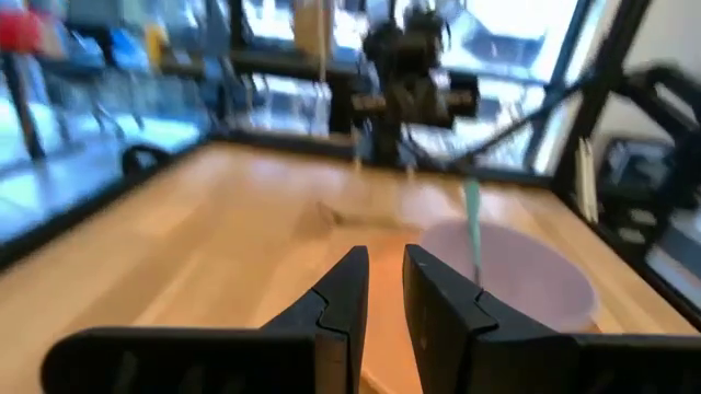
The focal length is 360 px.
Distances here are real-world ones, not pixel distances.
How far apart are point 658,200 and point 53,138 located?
3740 millimetres

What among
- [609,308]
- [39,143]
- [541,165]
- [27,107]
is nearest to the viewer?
[609,308]

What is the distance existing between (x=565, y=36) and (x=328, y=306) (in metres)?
3.45

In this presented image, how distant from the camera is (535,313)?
0.32 m

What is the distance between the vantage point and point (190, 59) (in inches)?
68.06

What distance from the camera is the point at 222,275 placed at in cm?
36.6

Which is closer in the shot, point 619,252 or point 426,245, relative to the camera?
point 426,245

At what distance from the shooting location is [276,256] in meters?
0.41

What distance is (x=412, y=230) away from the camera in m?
0.51

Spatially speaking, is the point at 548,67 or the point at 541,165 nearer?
the point at 541,165

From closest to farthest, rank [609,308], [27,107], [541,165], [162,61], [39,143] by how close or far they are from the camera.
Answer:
[609,308] → [541,165] → [162,61] → [27,107] → [39,143]

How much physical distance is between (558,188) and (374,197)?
0.41m

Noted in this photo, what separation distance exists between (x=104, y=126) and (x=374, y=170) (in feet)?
10.85

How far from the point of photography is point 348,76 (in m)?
1.01

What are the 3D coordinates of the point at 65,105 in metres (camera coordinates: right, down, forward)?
(-2.511, -0.827, 3.050)

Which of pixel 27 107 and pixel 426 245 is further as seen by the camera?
pixel 27 107

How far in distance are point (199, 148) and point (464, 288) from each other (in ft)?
2.30

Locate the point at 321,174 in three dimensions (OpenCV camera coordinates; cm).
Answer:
(-5.9, -4.8, 64.9)

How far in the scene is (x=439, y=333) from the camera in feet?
0.24

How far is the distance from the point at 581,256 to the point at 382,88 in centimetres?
37.6

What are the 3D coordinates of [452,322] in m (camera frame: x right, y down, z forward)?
(0.018, 0.023, 0.066)

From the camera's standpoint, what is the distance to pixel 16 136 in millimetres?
2786

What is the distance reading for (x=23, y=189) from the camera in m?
2.16
